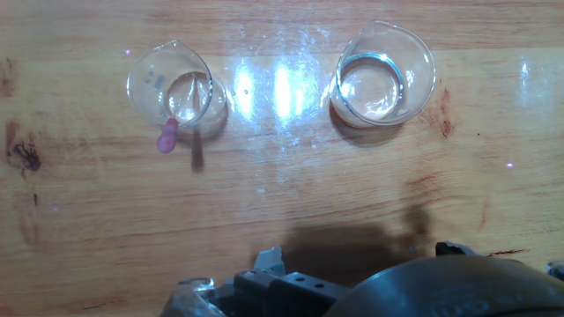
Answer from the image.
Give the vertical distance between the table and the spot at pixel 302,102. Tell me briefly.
Its height is 0.0 centimetres.
